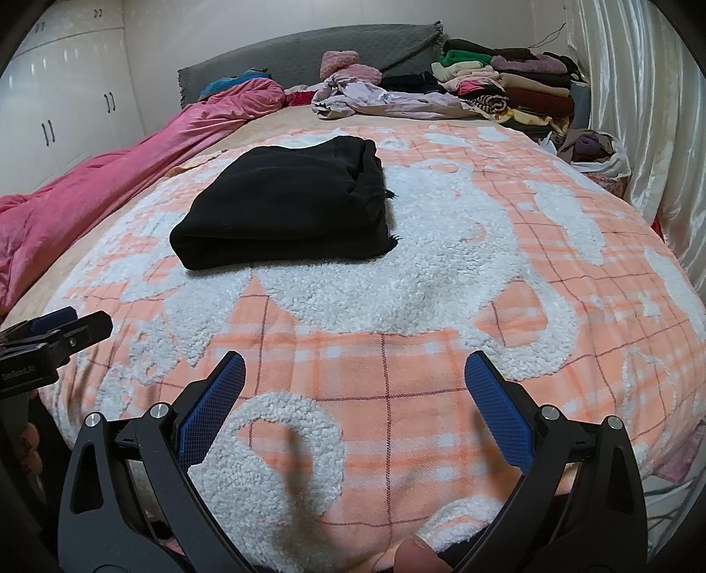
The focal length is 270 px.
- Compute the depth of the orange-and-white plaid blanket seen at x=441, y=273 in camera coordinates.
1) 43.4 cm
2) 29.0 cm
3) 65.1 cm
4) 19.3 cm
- 4)
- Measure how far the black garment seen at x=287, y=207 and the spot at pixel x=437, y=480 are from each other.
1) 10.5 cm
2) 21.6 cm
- 2)
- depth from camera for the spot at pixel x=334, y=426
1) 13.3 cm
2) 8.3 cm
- 1)
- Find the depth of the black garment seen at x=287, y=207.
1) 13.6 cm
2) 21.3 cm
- 2)
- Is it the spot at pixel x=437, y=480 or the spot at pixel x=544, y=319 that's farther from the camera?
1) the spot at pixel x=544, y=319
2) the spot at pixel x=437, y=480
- 1)
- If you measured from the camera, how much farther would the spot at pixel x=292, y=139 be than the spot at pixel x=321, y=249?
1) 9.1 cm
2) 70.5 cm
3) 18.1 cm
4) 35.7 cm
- 4)
